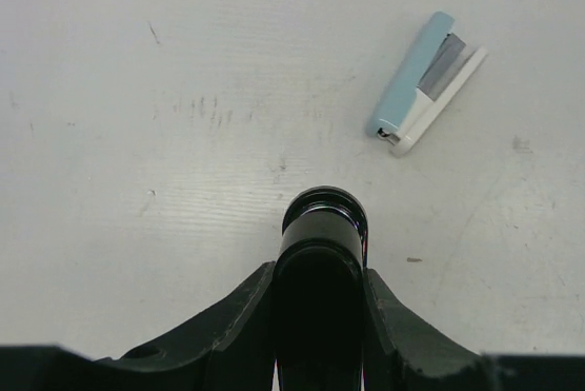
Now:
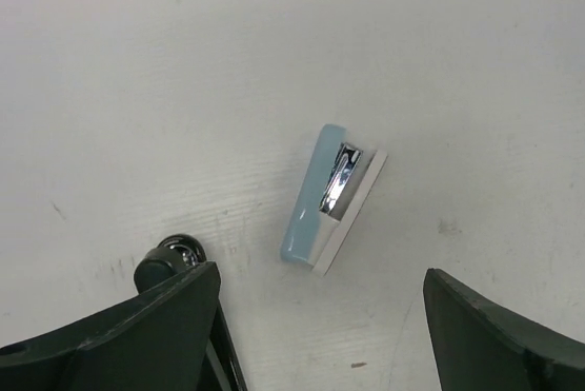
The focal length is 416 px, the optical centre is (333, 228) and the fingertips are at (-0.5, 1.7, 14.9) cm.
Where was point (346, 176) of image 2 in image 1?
[447, 63]
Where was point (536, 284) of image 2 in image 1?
out of view
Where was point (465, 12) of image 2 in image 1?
out of view
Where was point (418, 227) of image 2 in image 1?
[494, 137]
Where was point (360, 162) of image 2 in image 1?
[462, 54]
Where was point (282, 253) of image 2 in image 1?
[369, 124]
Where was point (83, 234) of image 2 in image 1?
[174, 65]
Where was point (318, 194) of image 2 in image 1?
[419, 70]
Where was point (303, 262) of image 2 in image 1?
[391, 133]
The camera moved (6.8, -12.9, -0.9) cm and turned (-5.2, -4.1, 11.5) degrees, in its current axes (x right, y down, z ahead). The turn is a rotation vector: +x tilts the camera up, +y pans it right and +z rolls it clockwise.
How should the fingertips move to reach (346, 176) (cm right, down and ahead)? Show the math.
Same point in image 1: (447, 63)
Lens distortion: small
With the camera's turn undone = (447, 63) rotated by (5.2, 4.1, -11.5) degrees = (444, -10)
Disparity in y = -10 − 176 = -186 px
Pixels from centre = -10 − 228 = -238 px
Depth = (focal length × move down − pixels from centre × move ahead) / disparity = (416 × (-12.9) − (-238) × (-0.9)) / (-186) = (-5366.4 − 214.2) / (-186) = -5580.6 / (-186) = 30.0 cm
Right of the camera = (x − centre x) × depth / focal length = (346 − 333) × 30.0 / 416 = 0.9 cm
Down from the camera = (y − centre y) × depth / focal length = (176 − 228) × 30.0 / 416 = -3.8 cm
Offset = (right, down, depth) − fingertips = (0.9, -3.8, 30.0) − (-0.5, 1.7, 14.9) = (1.4, -5.5, 15.1) cm
Would closing now pinch that exact spot? no
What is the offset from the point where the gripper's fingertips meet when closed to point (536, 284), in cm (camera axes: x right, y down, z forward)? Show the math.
Same point in image 1: out of view, so can't triangulate
Depth by eye ≈ 33.4 cm
Right of the camera ≈ 16.5 cm
Down from the camera ≈ 4.5 cm
Offset = (right, down, depth) − fingertips = (16.5, 4.5, 33.4) − (-0.5, 1.7, 14.9) = (17.0, 2.8, 18.5) cm
Would closing now pinch that exact spot? no
